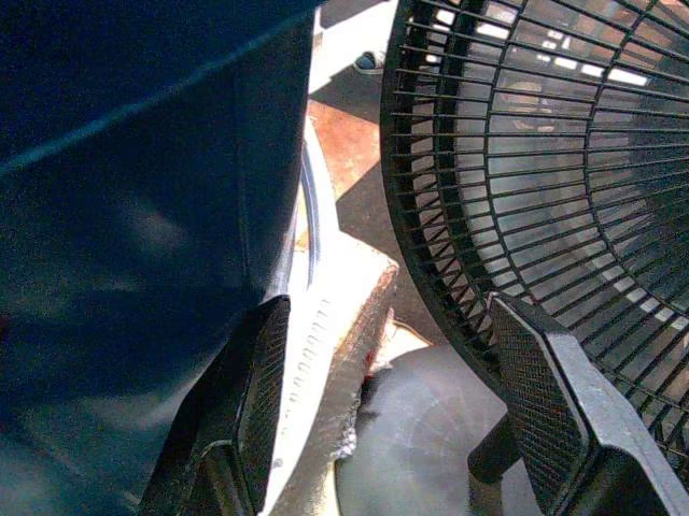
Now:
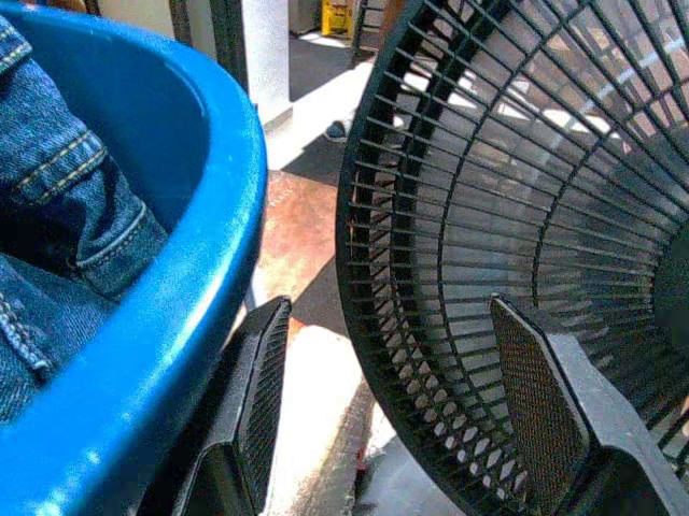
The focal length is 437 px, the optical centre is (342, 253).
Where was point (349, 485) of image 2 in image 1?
[355, 387]
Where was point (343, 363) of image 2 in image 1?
[361, 268]
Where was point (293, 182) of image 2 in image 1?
[320, 109]
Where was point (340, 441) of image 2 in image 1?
[353, 338]
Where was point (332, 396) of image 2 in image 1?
[348, 295]
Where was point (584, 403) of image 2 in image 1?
on the gripper
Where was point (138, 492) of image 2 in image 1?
on the gripper
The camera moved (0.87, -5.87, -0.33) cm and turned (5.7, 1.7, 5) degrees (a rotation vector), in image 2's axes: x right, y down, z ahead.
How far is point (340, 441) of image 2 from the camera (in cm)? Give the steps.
Match in image 1: (353, 338)
Lens distortion: small
With the camera's turn undone = (353, 338) rotated by (-5.7, -1.7, -5) degrees = (350, 383)
Disparity in y = 383 - 441 = -58 px
Pixels from centre = 383 - 253 = 130 px
Depth = (focal length · move down - pixels from centre · move ahead) / disparity = (437 · (-5.87) - 130 · (-0.33)) / (-58) = (-2565.19 - (-42.9)) / (-58) = -2522.29 / (-58) = 43.5 cm
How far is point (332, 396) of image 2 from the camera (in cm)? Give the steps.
Match in image 1: (348, 295)
Lens distortion: small
With the camera's turn undone = (348, 295) rotated by (-5.7, -1.7, -5) degrees = (341, 339)
Disparity in y = 339 - 396 = -57 px
Pixels from centre = 339 - 253 = 86 px
Depth = (focal length · move down - pixels from centre · move ahead) / disparity = (437 · (-5.87) - 86 · (-0.33)) / (-57) = (-2565.19 - (-28.38)) / (-57) = -2536.81 / (-57) = 44.5 cm
